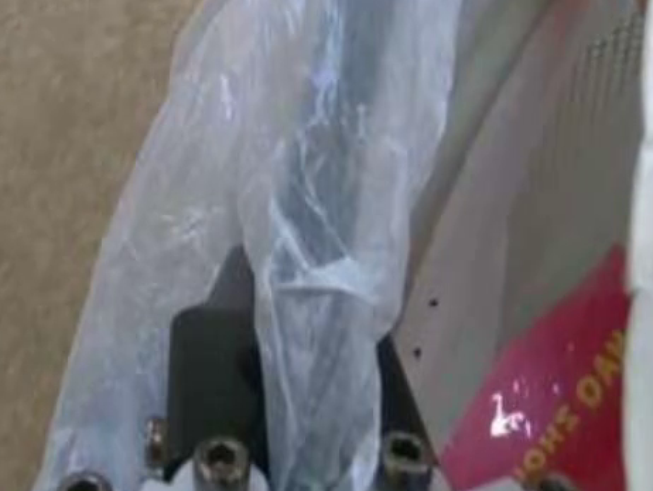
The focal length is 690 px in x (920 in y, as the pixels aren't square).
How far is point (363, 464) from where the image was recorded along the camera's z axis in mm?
101

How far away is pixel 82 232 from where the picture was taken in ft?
1.215

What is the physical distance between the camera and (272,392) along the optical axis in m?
0.106

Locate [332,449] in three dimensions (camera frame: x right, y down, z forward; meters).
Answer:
(0.001, 0.022, 0.102)

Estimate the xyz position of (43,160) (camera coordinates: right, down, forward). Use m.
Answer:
(-0.161, -0.037, 0.376)

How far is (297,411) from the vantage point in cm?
10.4

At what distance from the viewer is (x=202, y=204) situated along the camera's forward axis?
0.142 metres

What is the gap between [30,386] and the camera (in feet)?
1.103

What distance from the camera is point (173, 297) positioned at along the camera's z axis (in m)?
0.142

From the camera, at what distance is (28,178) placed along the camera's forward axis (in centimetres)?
37.1

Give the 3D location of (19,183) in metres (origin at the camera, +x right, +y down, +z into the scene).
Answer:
(-0.172, -0.027, 0.368)

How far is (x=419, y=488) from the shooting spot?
102 millimetres
